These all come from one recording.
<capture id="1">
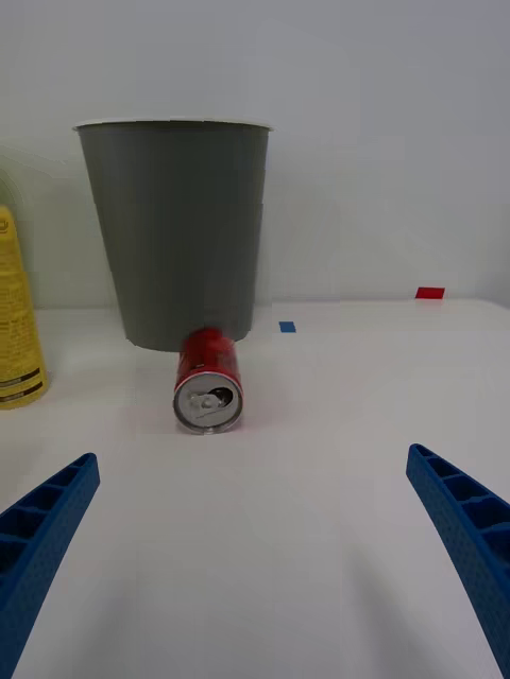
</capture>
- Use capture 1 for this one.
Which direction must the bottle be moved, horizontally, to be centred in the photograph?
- right
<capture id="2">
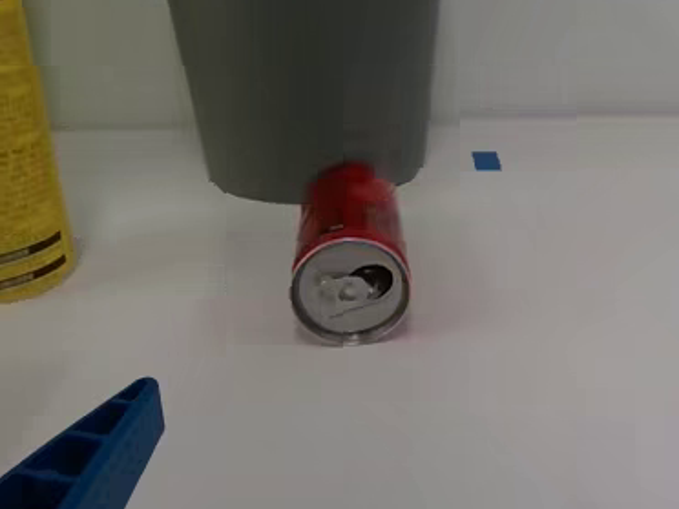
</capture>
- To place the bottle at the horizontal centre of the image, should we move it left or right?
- right
